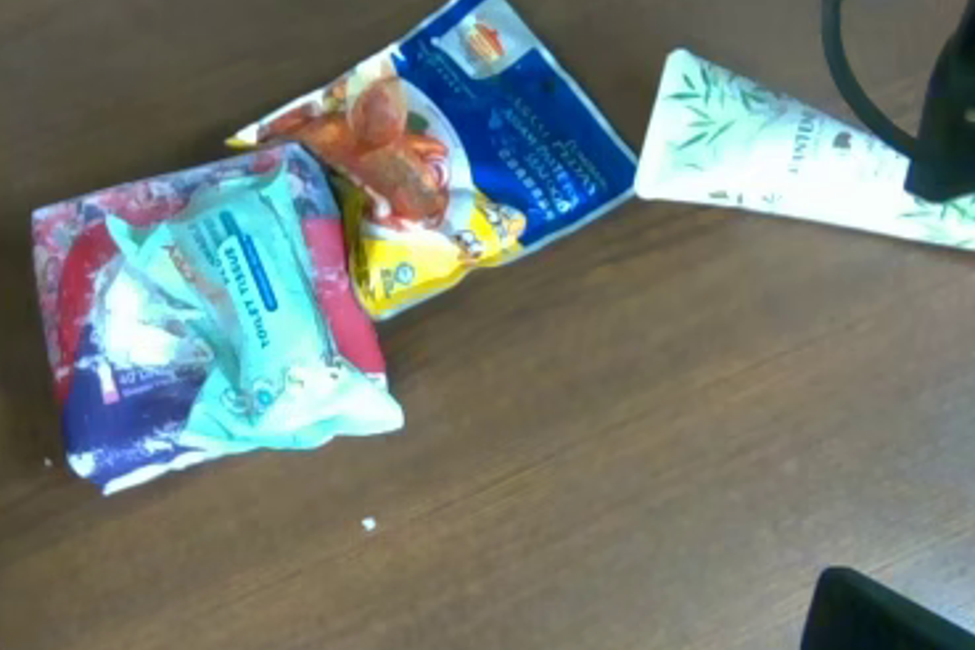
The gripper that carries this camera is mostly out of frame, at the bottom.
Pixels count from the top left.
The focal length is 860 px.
Operator: Please report the left/right offset of the tube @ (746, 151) from the gripper.
[A] 6.5 inches left
[B] 6.5 inches right
Robot: B
Operator: What's the camera's distance to the crinkled plastic packet @ (466, 138)?
[A] 8.8 inches
[B] 16.5 inches
Robot: B
Operator: On which side, left or right, of the fingers is the crinkled plastic packet @ (466, 138)?
[A] right
[B] left
Robot: A
Operator: Distance the end effector must still advance to come level with the tube?
[A] 36.8 inches
[B] 7.4 inches
[C] 21.5 inches
[D] 12.6 inches
Robot: D
